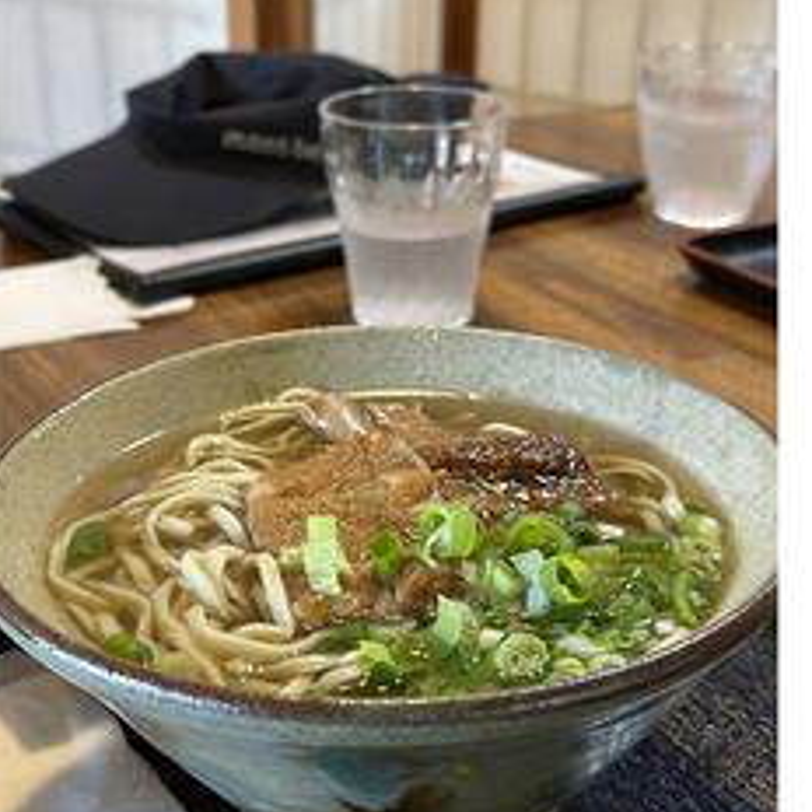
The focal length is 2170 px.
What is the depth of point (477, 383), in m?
0.695
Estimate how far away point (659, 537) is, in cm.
64.5
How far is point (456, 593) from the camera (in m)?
0.613
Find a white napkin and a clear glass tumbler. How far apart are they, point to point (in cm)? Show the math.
White napkin: at (64, 302), depth ≈ 88.9 cm
Clear glass tumbler: at (414, 197), depth ≈ 87.2 cm
Gap in the image plane ≈ 14.9 cm
Depth gap = 88.9 − 87.2 = 1.7 cm
Distance = √(gap in the image plane² + depth gap²) = √(14.9² + 1.7²) = 15.0 cm
